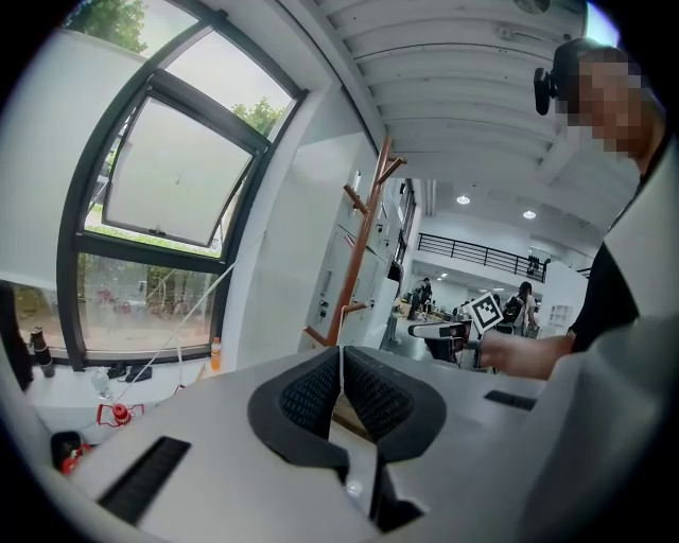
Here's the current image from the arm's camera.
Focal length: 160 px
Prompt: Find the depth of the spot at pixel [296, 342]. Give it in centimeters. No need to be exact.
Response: ~60 centimeters

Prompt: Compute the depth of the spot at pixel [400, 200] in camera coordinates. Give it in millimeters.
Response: ~3035 millimeters

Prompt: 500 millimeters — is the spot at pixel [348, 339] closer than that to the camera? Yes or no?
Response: no

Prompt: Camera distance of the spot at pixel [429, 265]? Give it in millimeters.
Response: ~6483 millimeters

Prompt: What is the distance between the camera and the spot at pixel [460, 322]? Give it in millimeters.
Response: ~275 millimeters

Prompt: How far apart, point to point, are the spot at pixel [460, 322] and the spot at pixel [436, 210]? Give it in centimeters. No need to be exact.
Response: ~786 centimeters

